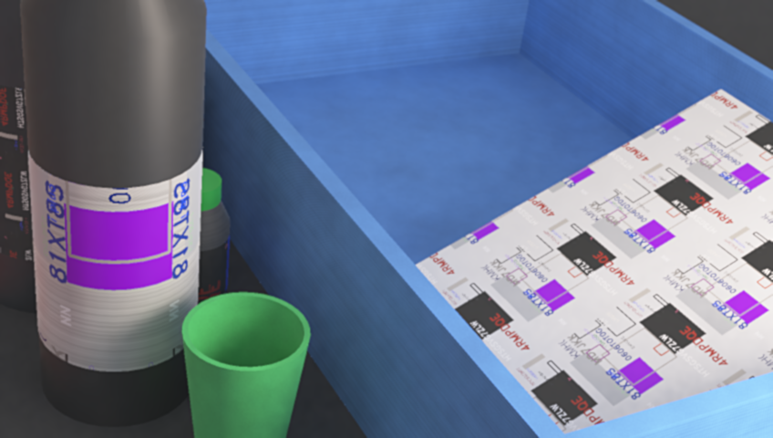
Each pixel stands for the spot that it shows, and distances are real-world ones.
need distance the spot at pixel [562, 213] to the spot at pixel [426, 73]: 371 millimeters.
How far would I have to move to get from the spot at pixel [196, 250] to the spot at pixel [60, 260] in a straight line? 73 millimeters.
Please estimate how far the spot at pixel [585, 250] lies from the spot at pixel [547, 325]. 64 millimeters.
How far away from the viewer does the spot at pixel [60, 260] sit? 599 millimeters.
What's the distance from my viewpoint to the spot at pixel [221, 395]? 584 millimeters.
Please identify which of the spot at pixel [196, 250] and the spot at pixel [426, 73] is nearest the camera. The spot at pixel [196, 250].
